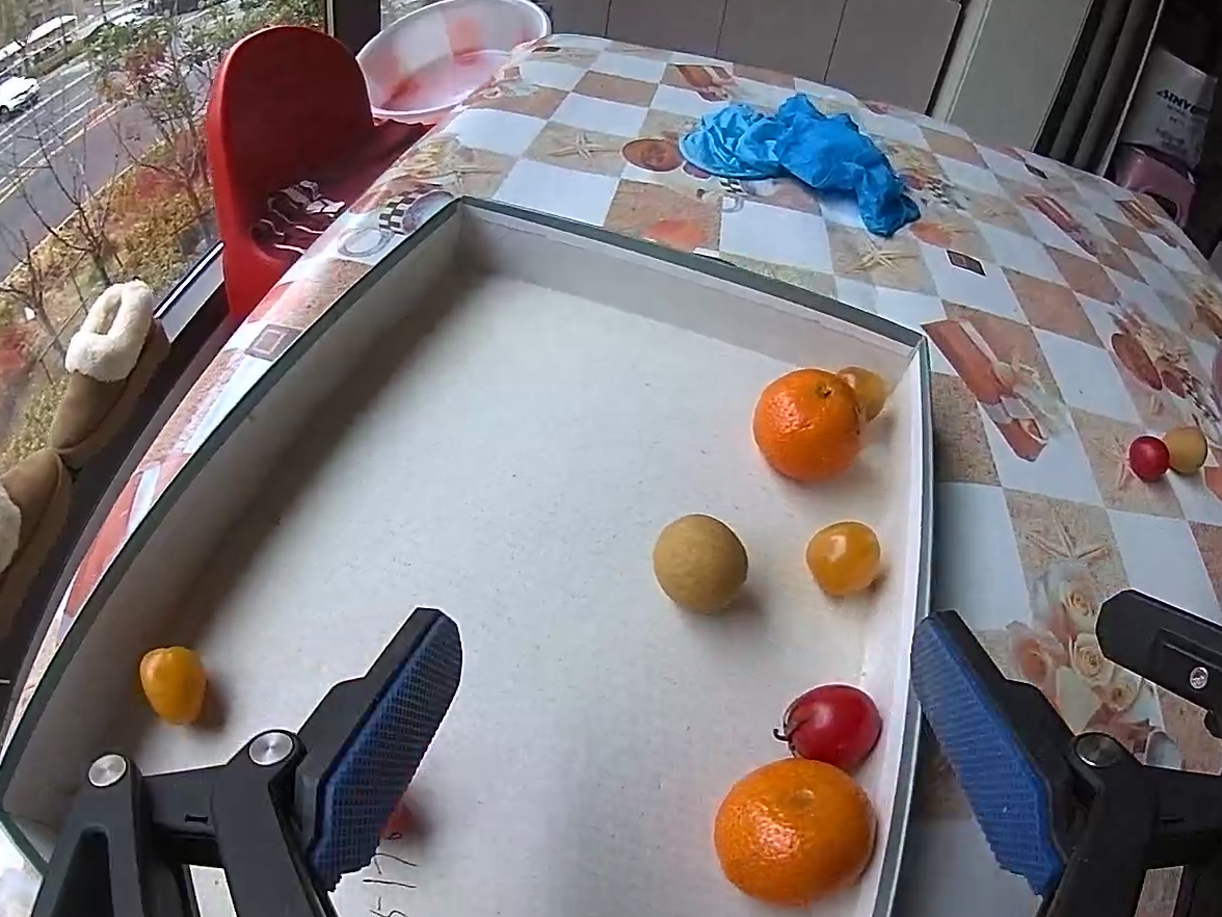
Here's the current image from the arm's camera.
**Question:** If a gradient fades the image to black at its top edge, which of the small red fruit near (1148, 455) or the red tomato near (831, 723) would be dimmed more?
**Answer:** The small red fruit

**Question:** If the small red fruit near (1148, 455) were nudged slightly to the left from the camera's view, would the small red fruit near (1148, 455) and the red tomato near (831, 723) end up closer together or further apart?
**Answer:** Closer together

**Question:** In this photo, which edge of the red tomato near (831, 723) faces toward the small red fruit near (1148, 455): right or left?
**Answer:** Right

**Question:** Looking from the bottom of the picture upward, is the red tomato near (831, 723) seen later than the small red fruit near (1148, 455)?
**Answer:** No

